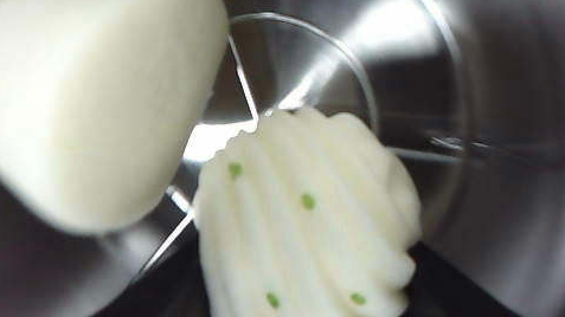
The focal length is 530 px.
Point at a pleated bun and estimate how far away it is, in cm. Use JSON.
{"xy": [303, 266], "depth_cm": 9.3}
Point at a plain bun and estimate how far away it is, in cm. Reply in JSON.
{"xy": [84, 77], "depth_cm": 9.5}
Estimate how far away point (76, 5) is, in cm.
9.7
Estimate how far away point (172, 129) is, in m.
0.111
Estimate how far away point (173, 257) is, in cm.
10.4
